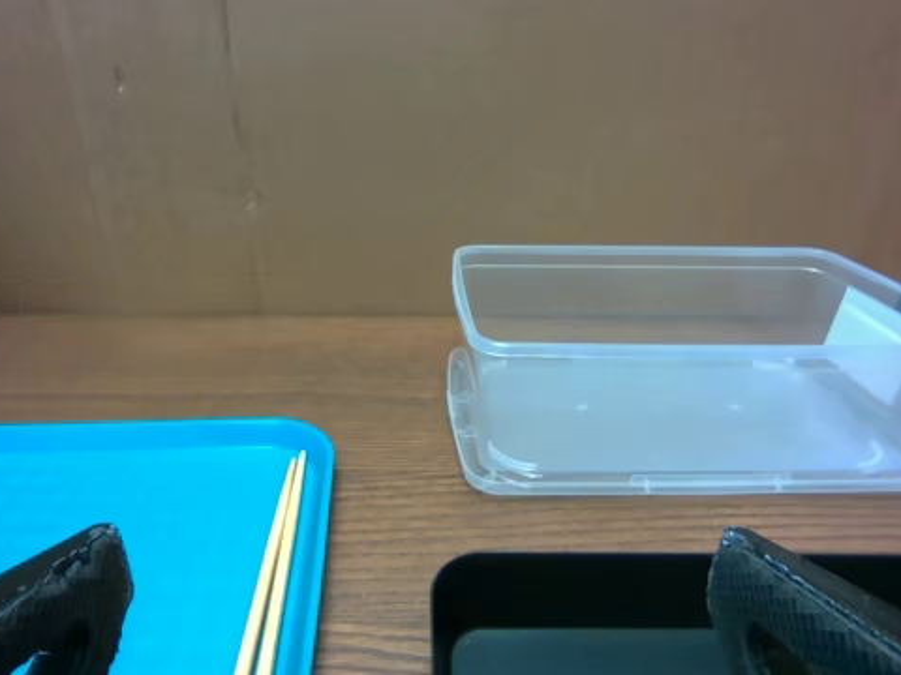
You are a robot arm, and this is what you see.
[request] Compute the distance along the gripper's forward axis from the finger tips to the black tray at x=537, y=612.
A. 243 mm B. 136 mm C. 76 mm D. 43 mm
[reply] B. 136 mm
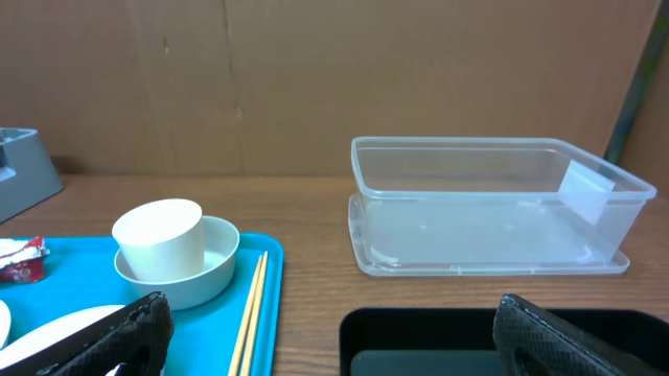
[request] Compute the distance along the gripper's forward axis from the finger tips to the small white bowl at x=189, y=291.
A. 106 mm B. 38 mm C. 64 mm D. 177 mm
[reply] D. 177 mm
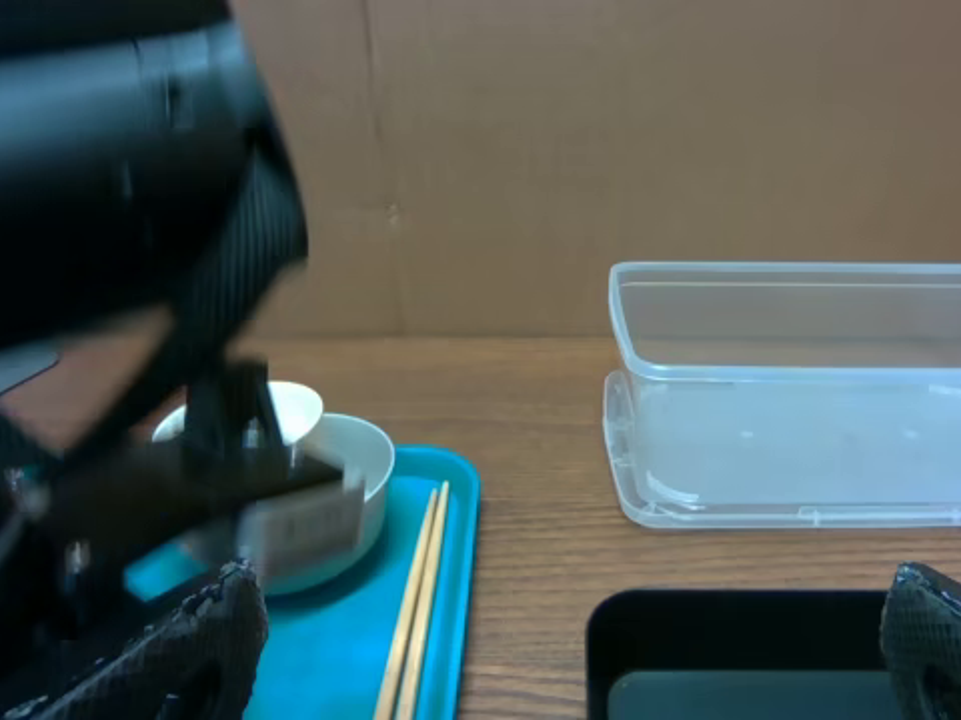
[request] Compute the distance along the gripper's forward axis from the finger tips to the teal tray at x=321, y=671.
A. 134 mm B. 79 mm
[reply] A. 134 mm
